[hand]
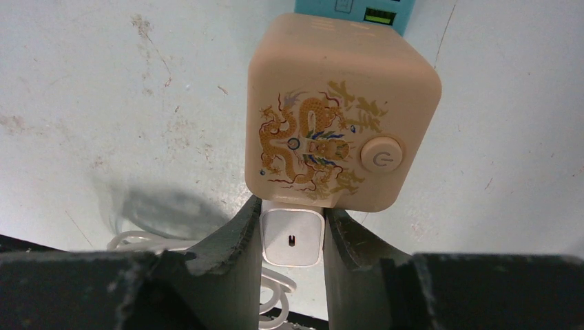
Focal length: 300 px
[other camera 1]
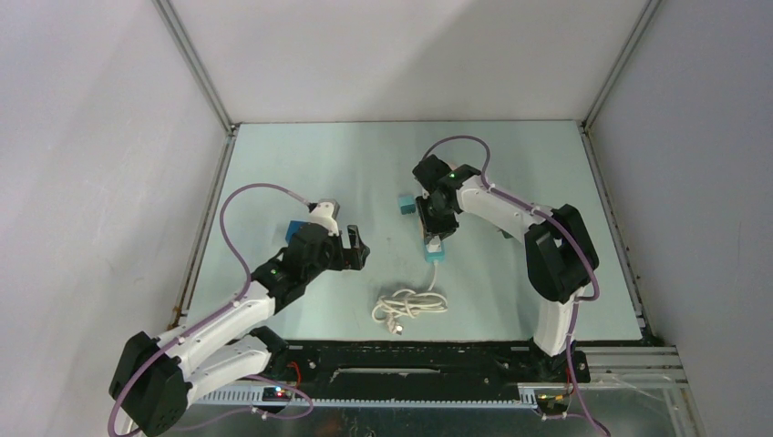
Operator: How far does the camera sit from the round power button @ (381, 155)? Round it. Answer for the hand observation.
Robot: Approximately 9cm
